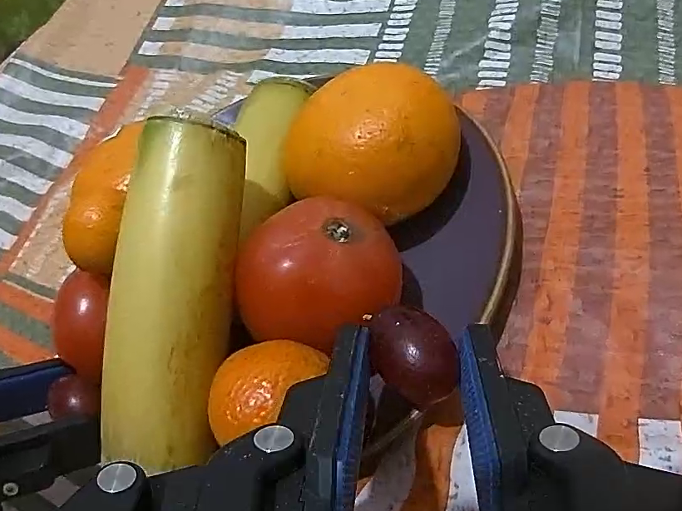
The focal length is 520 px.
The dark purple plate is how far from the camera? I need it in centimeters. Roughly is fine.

The estimated depth of the dark purple plate from the camera is 16 cm.

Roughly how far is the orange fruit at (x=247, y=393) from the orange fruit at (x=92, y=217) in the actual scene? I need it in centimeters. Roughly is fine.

The distance separating the orange fruit at (x=247, y=393) and the orange fruit at (x=92, y=217) is roughly 8 cm.

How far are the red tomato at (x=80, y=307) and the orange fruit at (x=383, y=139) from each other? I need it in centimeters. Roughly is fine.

The vector from the red tomato at (x=80, y=307) to the orange fruit at (x=383, y=139) has a length of 12 cm.

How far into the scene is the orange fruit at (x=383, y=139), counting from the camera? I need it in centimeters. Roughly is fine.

From the look of it, the orange fruit at (x=383, y=139) is 16 cm from the camera.

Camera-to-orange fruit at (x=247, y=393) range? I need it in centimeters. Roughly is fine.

In this image, the depth of the orange fruit at (x=247, y=393) is roughly 11 cm.

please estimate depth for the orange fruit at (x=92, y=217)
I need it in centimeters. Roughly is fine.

The orange fruit at (x=92, y=217) appears at a camera distance of 14 cm.

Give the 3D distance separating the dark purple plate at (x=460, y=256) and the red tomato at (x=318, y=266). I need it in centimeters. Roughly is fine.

The red tomato at (x=318, y=266) lies at a distance from the dark purple plate at (x=460, y=256) of about 5 cm.

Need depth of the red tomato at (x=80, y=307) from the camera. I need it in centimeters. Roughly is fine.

The range from the camera to the red tomato at (x=80, y=307) is 15 cm.

